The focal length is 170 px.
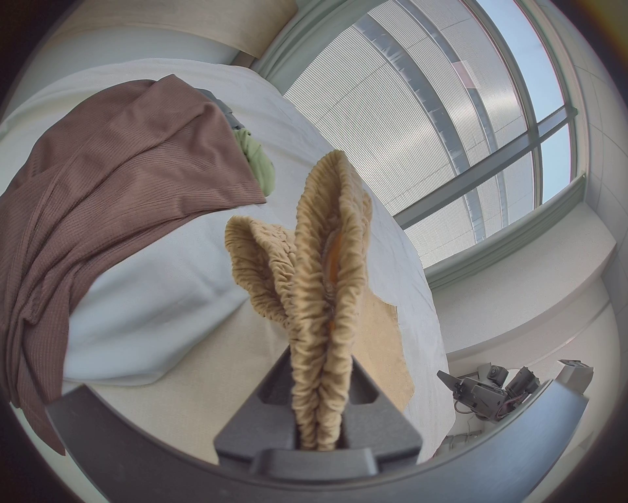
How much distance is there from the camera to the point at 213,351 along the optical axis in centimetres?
13.0

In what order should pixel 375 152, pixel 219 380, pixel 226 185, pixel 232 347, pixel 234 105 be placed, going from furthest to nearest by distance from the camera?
pixel 375 152
pixel 234 105
pixel 226 185
pixel 232 347
pixel 219 380

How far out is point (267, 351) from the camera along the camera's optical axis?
16.7 centimetres

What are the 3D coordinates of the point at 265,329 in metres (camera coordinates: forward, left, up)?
(0.179, 0.055, -0.088)

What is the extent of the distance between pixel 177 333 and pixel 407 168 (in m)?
1.495

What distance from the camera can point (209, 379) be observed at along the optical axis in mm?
114

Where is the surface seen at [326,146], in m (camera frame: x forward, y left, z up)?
(0.799, -0.063, 0.549)

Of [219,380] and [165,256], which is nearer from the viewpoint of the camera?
[165,256]

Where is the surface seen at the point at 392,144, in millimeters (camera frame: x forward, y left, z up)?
(1014, -553, 763)

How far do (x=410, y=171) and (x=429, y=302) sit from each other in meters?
0.978

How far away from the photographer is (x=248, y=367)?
144 millimetres

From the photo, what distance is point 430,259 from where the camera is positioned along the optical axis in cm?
163.5

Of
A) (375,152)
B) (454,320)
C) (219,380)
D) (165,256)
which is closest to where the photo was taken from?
(165,256)

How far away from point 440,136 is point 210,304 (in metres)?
1.552

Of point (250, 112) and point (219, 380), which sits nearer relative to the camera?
point (219, 380)

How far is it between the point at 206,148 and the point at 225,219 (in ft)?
0.322

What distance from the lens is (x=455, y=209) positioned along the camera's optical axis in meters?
1.203

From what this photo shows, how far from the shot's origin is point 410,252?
116.4 cm

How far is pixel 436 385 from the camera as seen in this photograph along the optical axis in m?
0.461

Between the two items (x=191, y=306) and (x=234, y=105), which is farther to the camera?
(x=234, y=105)

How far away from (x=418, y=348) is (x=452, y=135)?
1.425 meters

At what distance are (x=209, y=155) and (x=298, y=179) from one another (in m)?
0.242

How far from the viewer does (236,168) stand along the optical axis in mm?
195
